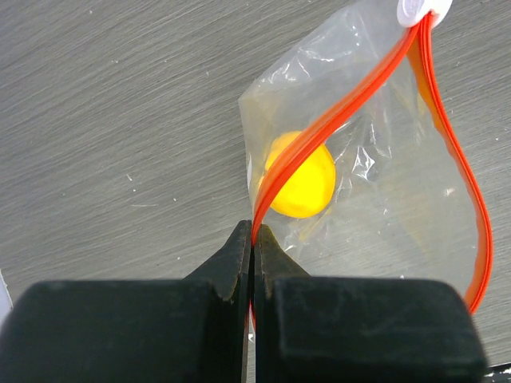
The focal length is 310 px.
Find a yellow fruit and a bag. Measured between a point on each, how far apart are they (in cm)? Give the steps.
Yellow fruit: at (306, 195), depth ~ 28.3 cm
Bag: at (357, 163), depth ~ 34.0 cm
Difference in the image plane ~ 7.3 cm
Depth difference = 34.0 - 28.3 = 5.7 cm
Straight-line distance = sqrt(difference in the image plane**2 + depth difference**2) = sqrt(7.3**2 + 5.7**2) = 9.3 cm
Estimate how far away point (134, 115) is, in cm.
38.6
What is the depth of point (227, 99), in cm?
36.3
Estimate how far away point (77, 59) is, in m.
0.40
